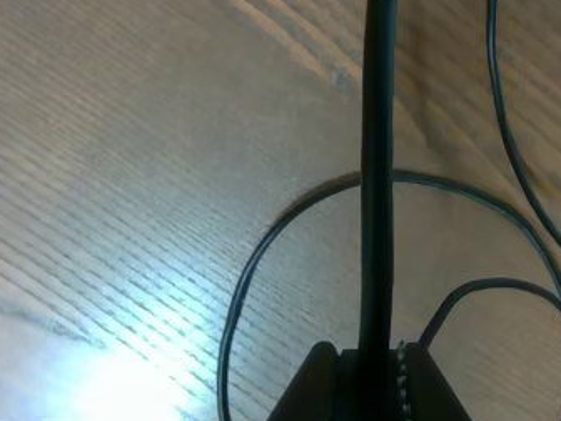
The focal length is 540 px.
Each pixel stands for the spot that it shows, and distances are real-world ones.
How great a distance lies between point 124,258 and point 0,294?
6.4 centimetres

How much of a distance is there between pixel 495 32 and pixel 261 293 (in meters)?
0.190

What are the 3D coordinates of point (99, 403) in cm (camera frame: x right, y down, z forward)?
(-9.3, 10.1, 30.9)

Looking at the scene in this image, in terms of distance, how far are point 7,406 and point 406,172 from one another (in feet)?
0.790

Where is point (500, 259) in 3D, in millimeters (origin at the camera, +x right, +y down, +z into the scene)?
(123, 28, 291)

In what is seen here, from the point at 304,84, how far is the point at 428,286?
129 mm

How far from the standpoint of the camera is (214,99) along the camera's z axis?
11.43 inches

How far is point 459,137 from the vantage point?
0.285 m

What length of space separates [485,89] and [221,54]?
14.3cm

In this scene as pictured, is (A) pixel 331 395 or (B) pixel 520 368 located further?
(B) pixel 520 368

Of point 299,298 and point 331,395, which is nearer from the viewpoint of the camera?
point 331,395

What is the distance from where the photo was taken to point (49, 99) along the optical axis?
0.966 feet

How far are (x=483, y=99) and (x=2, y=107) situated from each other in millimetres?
250

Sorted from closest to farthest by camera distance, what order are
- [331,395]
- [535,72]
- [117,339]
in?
[331,395], [535,72], [117,339]

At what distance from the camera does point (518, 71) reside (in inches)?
11.04

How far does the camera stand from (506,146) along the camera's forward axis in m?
0.284

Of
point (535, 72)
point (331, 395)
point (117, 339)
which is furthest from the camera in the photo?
point (117, 339)

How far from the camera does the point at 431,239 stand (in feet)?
0.956

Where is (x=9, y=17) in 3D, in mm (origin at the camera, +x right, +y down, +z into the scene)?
(-134, -97, 292)

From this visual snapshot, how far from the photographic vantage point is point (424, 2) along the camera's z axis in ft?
0.915

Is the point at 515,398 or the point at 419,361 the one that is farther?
the point at 515,398

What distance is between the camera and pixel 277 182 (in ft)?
0.960

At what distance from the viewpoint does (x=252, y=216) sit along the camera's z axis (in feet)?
0.968
